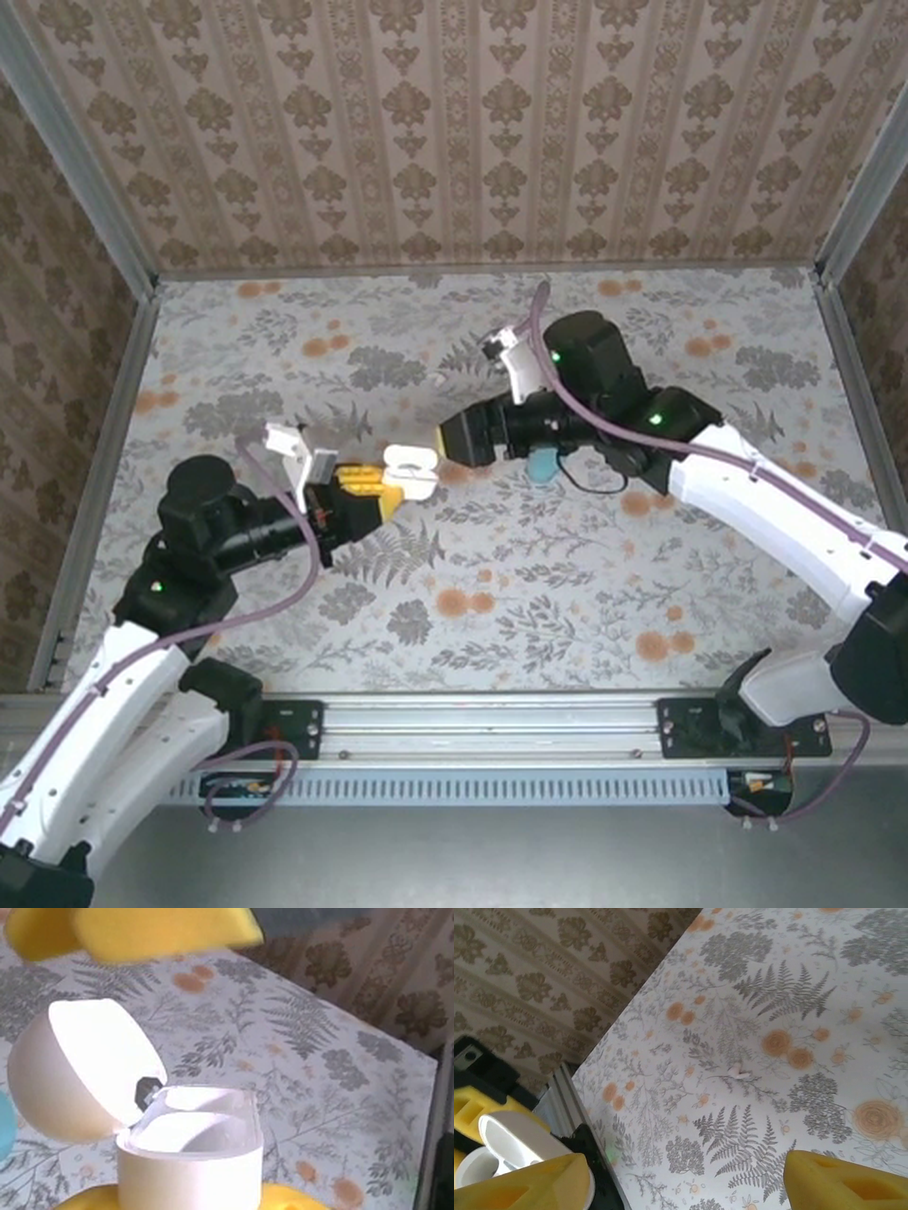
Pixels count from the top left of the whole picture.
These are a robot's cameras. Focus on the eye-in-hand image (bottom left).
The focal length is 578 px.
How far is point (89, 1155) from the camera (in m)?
0.439
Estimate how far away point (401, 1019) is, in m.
0.792
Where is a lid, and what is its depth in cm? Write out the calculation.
Position in the image: (85, 1070)
Endpoints: (31, 1021), (131, 1121)
Span in pixels = √((131 − 31)² + (1121 − 1021)²) = 141 px
Actual span ≈ 2.0 cm
Distance from the camera = focal length × actual span / span in pixels = 578 × 2.0 / 141 = 8.2 cm
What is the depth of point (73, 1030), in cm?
8.3
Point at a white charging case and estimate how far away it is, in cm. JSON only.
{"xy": [187, 1209], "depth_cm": 7.4}
